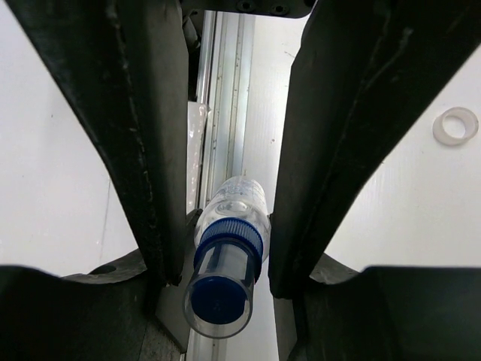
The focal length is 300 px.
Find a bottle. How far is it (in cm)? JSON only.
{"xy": [233, 229], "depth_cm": 9.9}
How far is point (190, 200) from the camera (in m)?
0.46
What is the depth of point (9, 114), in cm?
52.6
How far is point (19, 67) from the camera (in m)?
0.54
